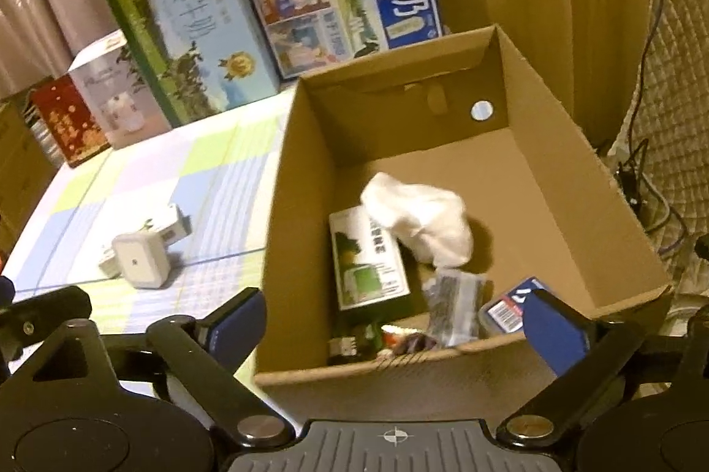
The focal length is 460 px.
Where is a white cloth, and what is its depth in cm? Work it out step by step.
Pixel: (428, 218)
Edges: (365, 207), (471, 237)
Size in pixels = sqrt((471 - 365)**2 + (237 - 207)**2) = 110 px
Physical size ~ 8.9 cm
Distance from the camera = focal length * physical size / size in pixels = 460 * 8.9 / 110 = 37.2 cm
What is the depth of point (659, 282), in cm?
19.9
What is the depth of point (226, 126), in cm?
69.3
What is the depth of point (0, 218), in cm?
100.8
